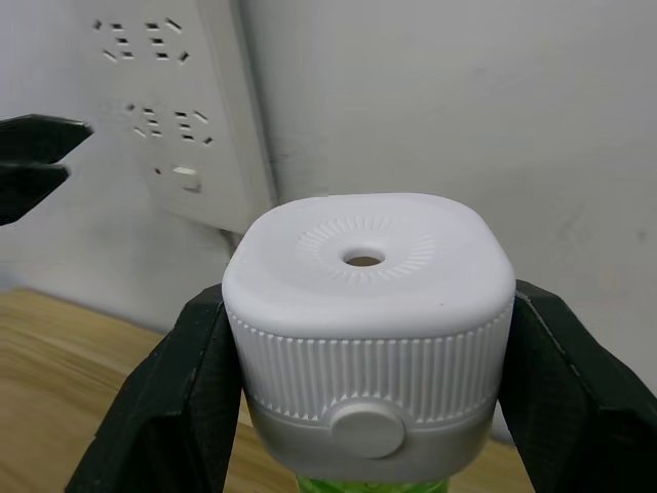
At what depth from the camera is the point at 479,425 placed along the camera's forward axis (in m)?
0.074

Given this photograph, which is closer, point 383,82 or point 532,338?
point 532,338

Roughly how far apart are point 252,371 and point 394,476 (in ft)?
0.108

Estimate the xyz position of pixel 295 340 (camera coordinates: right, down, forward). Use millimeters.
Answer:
(-5, 15, 65)

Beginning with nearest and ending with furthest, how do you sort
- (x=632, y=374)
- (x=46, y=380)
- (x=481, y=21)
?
(x=632, y=374) < (x=481, y=21) < (x=46, y=380)

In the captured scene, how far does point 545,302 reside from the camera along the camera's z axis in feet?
0.244

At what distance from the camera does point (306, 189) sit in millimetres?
246

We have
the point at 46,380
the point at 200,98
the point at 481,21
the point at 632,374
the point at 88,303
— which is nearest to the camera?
the point at 632,374

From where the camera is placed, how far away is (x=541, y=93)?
16.5 centimetres

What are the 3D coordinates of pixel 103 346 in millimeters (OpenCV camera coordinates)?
(-237, 108, 419)

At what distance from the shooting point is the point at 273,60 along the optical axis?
207 millimetres

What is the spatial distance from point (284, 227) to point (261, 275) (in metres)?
0.024

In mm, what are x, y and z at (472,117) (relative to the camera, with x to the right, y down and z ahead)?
(65, -57, 182)

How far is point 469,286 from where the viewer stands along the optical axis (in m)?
0.067

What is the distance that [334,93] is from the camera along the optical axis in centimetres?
20.4

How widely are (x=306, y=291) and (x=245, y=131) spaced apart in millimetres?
156

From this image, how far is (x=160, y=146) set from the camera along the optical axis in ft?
0.791

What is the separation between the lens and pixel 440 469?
0.244 feet

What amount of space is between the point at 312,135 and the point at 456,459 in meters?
0.183

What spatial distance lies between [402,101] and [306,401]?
0.160 meters

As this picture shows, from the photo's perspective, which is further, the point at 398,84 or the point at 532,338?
the point at 398,84

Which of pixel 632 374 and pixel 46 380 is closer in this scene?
pixel 632 374
